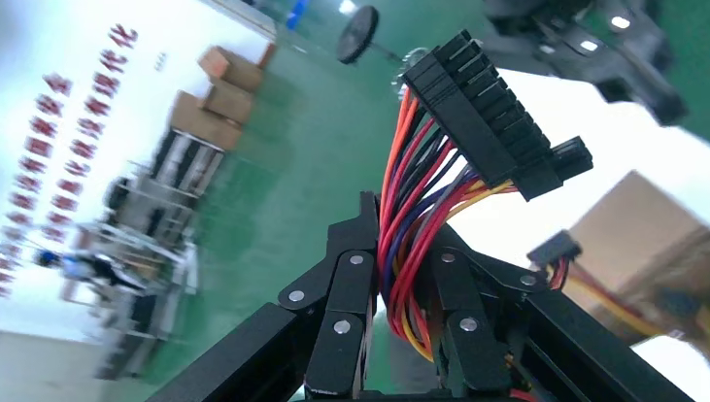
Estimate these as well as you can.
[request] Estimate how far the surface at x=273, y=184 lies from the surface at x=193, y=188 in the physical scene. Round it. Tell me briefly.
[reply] Best guess: 1.5 m.
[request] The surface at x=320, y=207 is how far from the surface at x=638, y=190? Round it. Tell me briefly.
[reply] Somewhere around 2.4 m.
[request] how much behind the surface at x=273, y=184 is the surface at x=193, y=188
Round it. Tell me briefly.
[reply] By about 1.1 m.
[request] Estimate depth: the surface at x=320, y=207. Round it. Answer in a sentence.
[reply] I'd say 2.8 m.
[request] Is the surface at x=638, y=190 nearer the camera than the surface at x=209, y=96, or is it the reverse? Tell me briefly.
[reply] The surface at x=638, y=190, it seems.
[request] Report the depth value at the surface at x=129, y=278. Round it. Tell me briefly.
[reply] Roughly 4.0 m.
